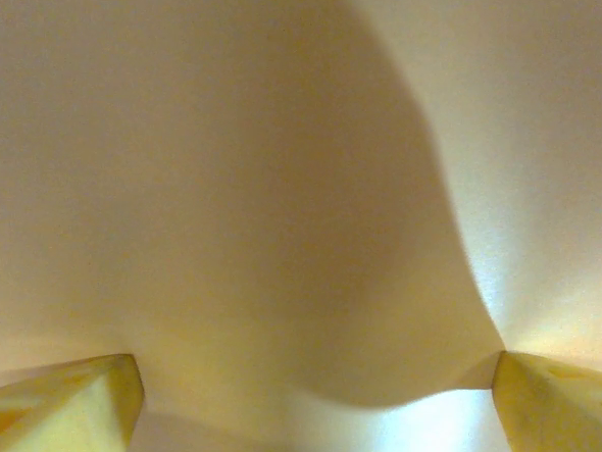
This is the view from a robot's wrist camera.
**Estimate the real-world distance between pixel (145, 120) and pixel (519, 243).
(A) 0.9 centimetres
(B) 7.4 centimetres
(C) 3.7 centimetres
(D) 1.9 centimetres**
B

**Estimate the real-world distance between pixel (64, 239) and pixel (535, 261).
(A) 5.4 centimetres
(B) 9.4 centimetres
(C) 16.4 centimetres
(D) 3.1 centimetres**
B

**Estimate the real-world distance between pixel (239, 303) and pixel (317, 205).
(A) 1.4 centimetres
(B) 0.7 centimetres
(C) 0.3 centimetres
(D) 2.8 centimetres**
D

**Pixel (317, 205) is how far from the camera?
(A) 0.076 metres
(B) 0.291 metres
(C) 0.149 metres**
A

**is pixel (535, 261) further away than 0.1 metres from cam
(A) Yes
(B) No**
B

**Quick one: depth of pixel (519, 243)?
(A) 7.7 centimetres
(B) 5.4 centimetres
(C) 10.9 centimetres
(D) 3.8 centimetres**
A

